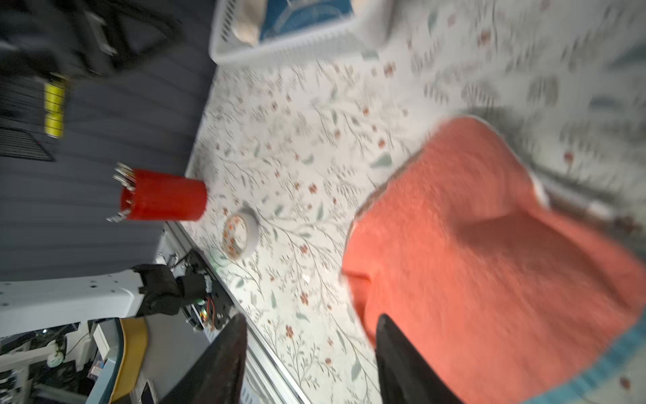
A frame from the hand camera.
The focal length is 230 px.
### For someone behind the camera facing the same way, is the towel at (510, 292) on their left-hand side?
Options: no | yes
no

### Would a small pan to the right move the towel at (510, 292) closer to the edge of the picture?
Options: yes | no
no

